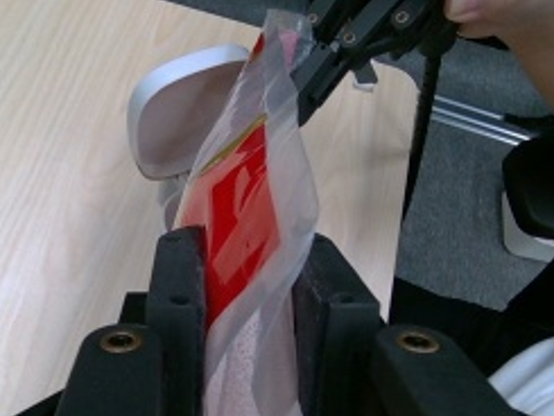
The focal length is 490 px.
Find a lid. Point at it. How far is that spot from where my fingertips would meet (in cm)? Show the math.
Where the fingertips would meet: at (229, 247), depth ≈ 10.8 cm
Lid: at (179, 96), depth ≈ 23.5 cm
Ahead = object depth − fingertip depth = 23.5 − 10.8 = 12.7 cm
Right of the fingertips ≈ -1.8 cm
Down from the fingertips ≈ -7.8 cm
Total distance = √(ahead² + right² + down²) = √(12.7² + (-1.8)² + (-7.8)²) = 15.0 cm
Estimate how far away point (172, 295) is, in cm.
8.7
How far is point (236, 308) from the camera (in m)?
0.092
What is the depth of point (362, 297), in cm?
8.5
